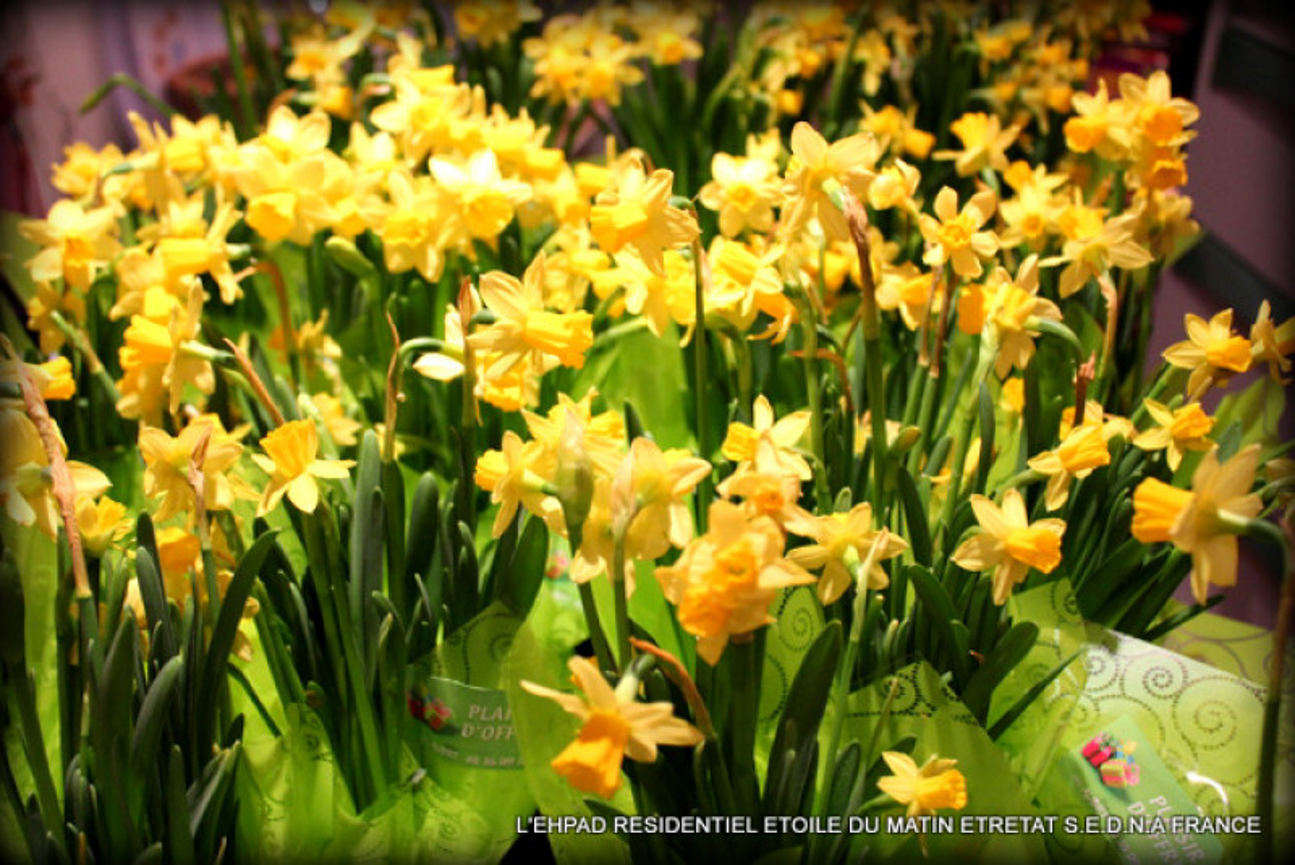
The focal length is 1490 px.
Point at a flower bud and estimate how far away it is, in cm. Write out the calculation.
Location: (573, 472)
Edge pixels: (568, 409), (577, 525)
Span in pixels = √((577 - 568)² + (525 - 409)²) = 116 px
Physical span ≈ 3.6 cm
Distance from the camera = focal length × physical span / span in pixels = 1490 × 3.6 / 116 = 46.2 cm
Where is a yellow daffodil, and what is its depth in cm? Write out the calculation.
Location: (611, 728)
Edge pixels: (522, 686), (695, 744)
Span in pixels = √((695 - 522)² + (744 - 686)²) = 182 px
Physical span ≈ 5.4 cm
Distance from the camera = focal length × physical span / span in pixels = 1490 × 5.4 / 182 = 44.2 cm
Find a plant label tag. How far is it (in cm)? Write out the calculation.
Location: (465, 723)
Edge pixels: (410, 690), (520, 757)
Span in pixels = √((520 - 410)² + (757 - 690)²) = 129 px
Physical span ≈ 4.8 cm
Distance from the camera = focal length × physical span / span in pixels = 1490 × 4.8 / 129 = 55.4 cm
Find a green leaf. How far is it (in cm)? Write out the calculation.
Location: (229, 630)
Edge pixels: (199, 745), (266, 532)
Span in pixels = √((266 - 199)² + (745 - 532)²) = 223 px
Physical span ≈ 7.8 cm
Distance from the camera = focal length × physical span / span in pixels = 1490 × 7.8 / 223 = 52.1 cm
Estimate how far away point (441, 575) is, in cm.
60.2
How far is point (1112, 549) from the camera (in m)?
0.614
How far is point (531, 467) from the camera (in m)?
0.493
